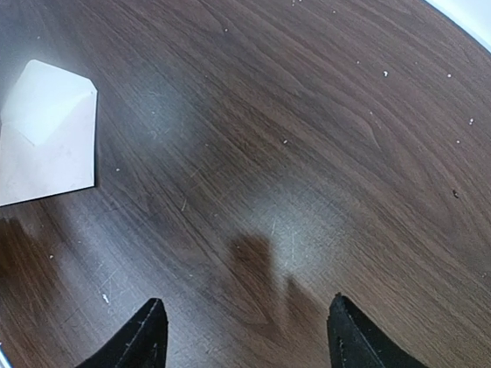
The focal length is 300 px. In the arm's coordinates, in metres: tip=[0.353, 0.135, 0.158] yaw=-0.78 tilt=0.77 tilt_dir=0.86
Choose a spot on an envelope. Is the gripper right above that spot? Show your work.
Envelope: at (49, 112)
Going straight down, the gripper lands at: (259, 284)
Offset right in the picture ≈ -0.246 m
Offset up in the picture ≈ 0.176 m
Picture right, in the arm's axes = (cos(yaw), sin(yaw)) = (cos(-0.78), sin(-0.78)) = (0.711, -0.703)
Picture up, in the arm's axes = (-sin(yaw), cos(yaw)) = (0.703, 0.711)
Move = offset right * picture right + offset up * picture up = -0.246 * (0.711, -0.703) + 0.176 * (0.703, 0.711) = (-0.051, 0.298) m
Goal = tip + move = (0.353, 0.135) + (-0.051, 0.298) = (0.302, 0.433) m
Length of the move = sqrt((-0.051)^2 + 0.298^2) = 0.302 m
Lined up (within 0.02 m)? 0.302 >= 0.02, so no
